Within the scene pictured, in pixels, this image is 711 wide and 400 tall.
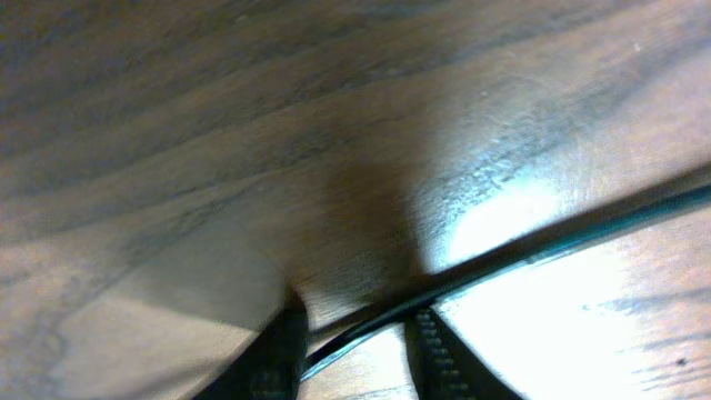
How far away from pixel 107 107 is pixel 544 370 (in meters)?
0.126

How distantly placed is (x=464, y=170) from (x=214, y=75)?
5.3cm

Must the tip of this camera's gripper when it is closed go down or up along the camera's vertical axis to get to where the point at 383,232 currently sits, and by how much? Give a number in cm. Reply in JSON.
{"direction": "up", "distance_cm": 2.6}

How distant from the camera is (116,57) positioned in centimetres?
6.6

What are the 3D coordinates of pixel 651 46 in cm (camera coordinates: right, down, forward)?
(5.3, -2.8, 6.5)

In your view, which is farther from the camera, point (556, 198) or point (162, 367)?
point (162, 367)

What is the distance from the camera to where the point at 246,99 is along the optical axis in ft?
0.227

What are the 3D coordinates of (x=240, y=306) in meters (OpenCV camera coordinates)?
(-0.030, 0.027, 0.092)

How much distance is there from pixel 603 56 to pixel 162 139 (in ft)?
0.282

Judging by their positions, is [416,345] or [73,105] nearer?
[73,105]

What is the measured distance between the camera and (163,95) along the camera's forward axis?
0.069 m

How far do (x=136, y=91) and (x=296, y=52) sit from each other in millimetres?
32

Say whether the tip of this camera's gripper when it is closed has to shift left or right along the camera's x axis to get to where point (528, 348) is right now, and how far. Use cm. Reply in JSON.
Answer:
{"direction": "right", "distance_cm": 4.7}

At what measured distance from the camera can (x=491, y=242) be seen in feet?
0.273

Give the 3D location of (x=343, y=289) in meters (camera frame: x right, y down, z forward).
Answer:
(-0.004, 0.022, 0.089)

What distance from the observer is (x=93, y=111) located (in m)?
0.070

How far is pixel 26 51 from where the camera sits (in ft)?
0.215

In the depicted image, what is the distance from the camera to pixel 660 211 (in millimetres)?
79

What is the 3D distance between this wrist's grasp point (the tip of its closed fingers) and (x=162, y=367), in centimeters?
5.7

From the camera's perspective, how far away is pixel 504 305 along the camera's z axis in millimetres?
91

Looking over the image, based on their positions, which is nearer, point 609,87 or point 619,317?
point 609,87

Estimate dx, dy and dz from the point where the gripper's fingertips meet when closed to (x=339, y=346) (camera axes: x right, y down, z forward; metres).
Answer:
(-0.004, 0.006, 0.002)

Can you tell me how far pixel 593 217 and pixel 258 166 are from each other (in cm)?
7.5

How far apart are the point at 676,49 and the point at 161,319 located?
127 millimetres

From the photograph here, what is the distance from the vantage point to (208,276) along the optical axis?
87 millimetres
